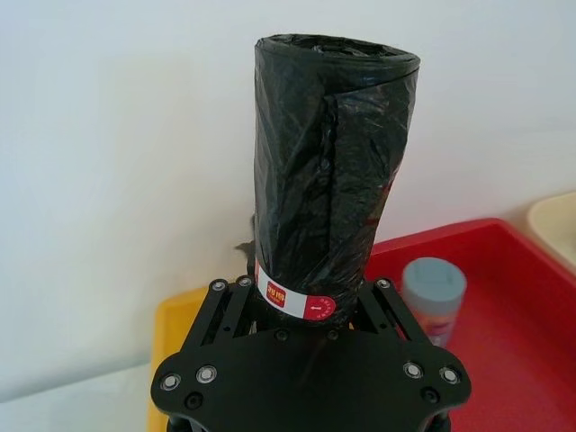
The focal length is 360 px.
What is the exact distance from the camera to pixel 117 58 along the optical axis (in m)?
0.211

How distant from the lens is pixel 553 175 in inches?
15.32

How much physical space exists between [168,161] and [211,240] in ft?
0.266

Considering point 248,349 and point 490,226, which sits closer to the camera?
point 248,349

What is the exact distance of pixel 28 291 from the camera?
28.5cm

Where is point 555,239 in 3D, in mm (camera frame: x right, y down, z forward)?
(315, 27, 411)

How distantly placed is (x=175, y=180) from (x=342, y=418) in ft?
0.703

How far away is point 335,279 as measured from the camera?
0.360ft

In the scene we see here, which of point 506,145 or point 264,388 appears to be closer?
point 264,388

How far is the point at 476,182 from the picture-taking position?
35.7cm

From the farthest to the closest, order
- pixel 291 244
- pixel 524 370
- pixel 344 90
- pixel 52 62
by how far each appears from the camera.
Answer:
pixel 524 370 → pixel 52 62 → pixel 291 244 → pixel 344 90

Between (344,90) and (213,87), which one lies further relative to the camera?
(213,87)

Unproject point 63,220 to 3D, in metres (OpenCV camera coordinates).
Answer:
(-0.163, 0.003, 0.256)

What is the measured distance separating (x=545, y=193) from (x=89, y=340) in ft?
1.681

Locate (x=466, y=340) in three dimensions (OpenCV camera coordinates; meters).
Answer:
(0.174, 0.120, 0.340)

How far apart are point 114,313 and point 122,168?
15.6cm

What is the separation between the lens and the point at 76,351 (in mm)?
340

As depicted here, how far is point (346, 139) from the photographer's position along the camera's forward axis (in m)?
0.083

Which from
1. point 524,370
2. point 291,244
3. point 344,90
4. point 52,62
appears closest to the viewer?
point 344,90

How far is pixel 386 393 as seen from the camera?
0.308 feet

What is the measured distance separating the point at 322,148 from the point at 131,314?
31.6cm

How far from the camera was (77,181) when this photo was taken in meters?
0.241

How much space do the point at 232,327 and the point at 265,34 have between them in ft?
0.621
